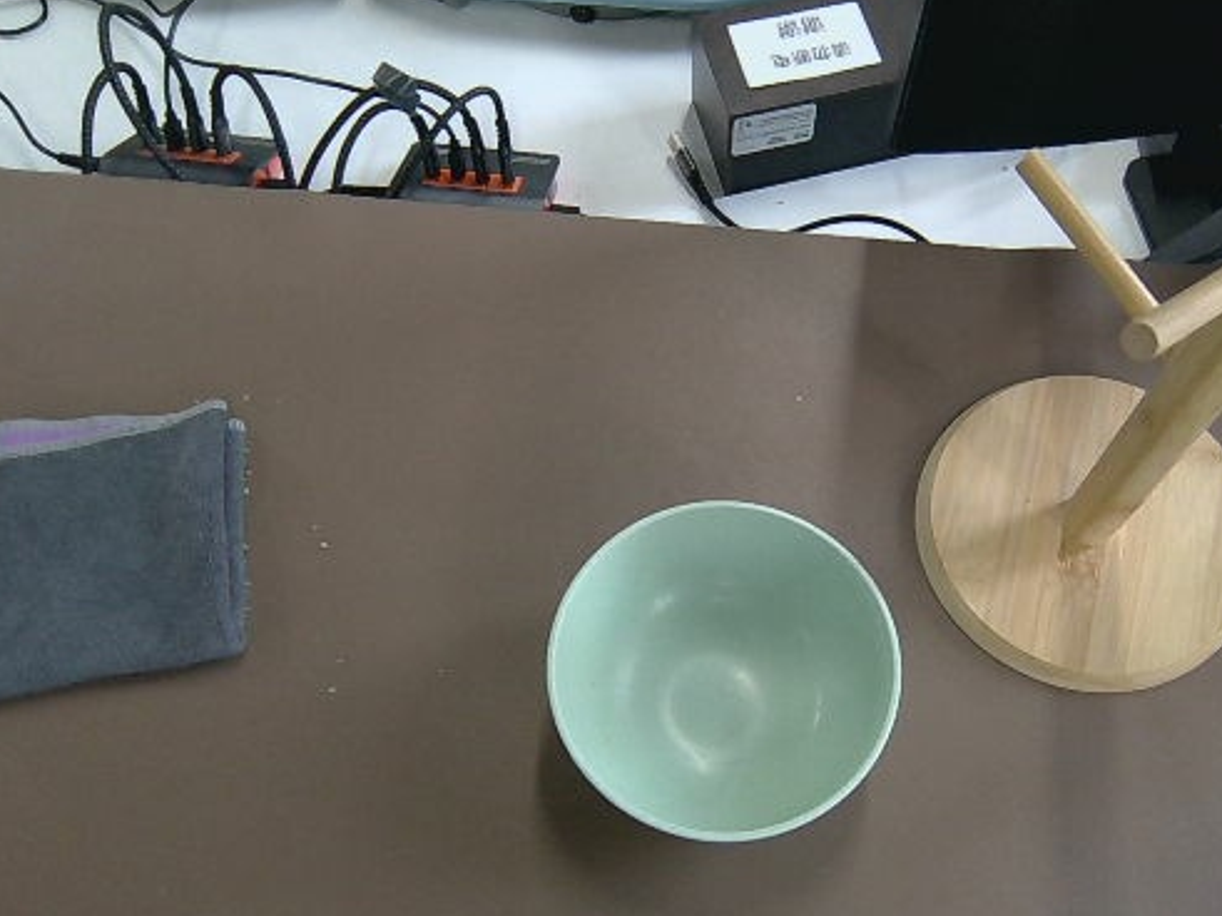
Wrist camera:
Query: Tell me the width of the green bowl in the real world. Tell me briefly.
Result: Around 133 millimeters across.
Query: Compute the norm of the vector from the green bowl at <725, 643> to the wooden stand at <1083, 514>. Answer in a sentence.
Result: My estimate is 159 millimeters.
